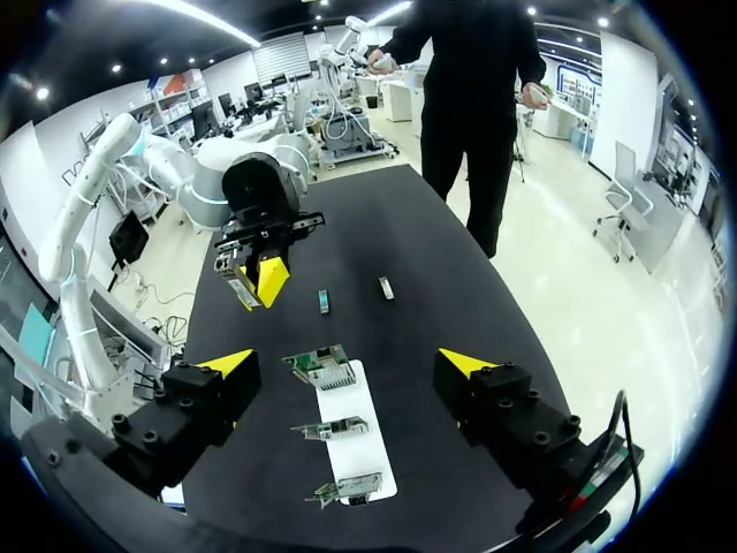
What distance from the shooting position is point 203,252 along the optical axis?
1.968 metres

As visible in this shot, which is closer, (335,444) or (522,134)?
(335,444)

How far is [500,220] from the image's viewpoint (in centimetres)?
105.4

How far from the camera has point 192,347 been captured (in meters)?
0.425

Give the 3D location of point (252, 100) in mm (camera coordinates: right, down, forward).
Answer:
(-939, -1543, 1691)

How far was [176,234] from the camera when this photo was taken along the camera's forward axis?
233.1 cm

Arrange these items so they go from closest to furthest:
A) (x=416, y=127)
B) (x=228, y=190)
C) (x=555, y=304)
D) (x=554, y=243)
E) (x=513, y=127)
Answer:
(x=228, y=190) → (x=513, y=127) → (x=555, y=304) → (x=554, y=243) → (x=416, y=127)

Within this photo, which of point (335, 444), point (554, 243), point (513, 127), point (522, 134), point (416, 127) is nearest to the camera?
point (335, 444)

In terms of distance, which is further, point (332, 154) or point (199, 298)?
point (332, 154)

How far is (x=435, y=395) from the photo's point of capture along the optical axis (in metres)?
0.311

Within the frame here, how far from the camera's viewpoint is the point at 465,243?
492mm

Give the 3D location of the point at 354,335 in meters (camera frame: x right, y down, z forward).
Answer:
(-0.002, 0.113, 0.402)

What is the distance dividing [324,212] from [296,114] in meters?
2.044

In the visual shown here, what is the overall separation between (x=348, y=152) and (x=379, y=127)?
1.394 m

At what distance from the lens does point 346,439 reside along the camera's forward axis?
11.29 inches

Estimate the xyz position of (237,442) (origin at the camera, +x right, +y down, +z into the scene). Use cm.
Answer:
(-19.6, 28.9, 29.3)

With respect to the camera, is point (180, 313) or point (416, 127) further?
point (416, 127)

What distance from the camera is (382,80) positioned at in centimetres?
320.5

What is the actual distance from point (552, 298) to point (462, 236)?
1.163m

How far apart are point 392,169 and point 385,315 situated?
1.714 feet

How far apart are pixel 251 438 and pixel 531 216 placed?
7.208 feet

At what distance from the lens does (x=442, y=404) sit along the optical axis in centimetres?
29.9

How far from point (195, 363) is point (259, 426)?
20.7cm
